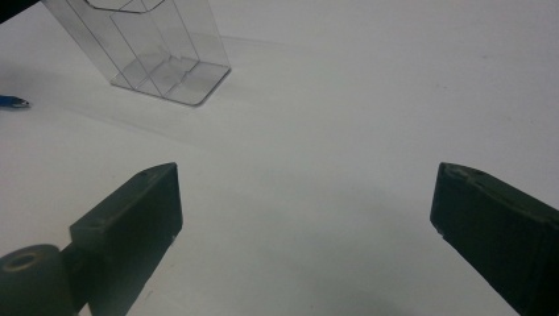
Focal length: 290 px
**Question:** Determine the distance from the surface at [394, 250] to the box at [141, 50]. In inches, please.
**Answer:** Approximately 8.8 in

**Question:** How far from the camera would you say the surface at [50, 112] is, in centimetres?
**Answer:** Approximately 29.6 cm

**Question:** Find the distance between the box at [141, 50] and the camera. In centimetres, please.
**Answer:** Approximately 22.0 cm

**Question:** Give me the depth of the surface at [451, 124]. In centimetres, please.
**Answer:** Approximately 19.6 cm

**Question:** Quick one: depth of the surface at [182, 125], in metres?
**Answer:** Approximately 0.244 m

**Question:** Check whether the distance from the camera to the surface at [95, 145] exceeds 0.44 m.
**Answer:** No

